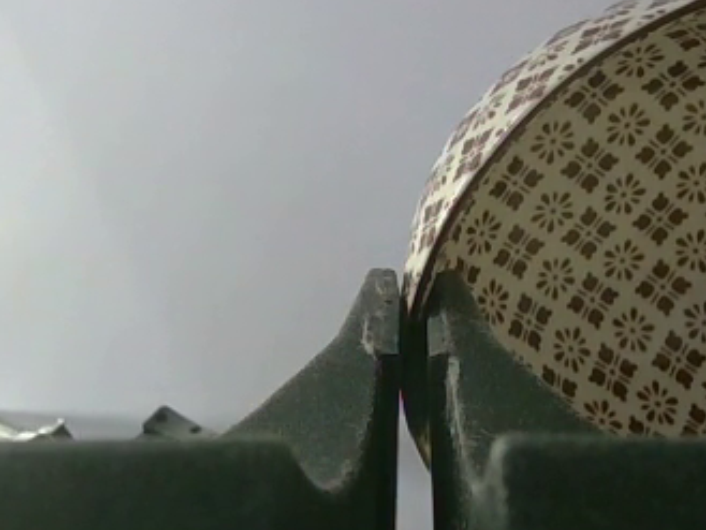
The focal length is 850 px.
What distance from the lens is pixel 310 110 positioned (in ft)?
2.481

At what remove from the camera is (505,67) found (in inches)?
26.04

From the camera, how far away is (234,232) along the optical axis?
853mm

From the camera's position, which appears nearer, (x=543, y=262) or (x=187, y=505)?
(x=187, y=505)

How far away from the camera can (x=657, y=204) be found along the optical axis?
18.0 centimetres

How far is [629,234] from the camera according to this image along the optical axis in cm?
18.2

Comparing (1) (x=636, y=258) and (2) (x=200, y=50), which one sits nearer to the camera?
(1) (x=636, y=258)

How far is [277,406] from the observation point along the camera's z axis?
89mm

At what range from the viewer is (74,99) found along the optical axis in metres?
0.868

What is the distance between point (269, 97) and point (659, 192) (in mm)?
622

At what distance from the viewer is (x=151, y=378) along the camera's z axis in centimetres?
100.1

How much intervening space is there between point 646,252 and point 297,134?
2.007 ft

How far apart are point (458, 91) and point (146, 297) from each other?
17.38 inches

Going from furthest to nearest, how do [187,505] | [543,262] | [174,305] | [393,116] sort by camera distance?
[174,305], [393,116], [543,262], [187,505]

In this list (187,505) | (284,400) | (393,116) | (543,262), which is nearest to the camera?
(187,505)

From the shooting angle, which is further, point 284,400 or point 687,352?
point 687,352

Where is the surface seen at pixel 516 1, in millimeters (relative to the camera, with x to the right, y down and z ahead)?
(127, -205, 635)

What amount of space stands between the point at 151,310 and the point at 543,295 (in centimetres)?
81.6

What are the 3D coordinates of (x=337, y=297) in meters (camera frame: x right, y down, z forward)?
(-0.013, 0.030, 0.833)

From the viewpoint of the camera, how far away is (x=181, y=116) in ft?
2.691

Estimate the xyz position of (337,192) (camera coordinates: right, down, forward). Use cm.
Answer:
(-1.3, -6.8, 78.1)

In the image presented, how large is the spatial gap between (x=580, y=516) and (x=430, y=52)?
678 millimetres

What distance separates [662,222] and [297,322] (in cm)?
70.4
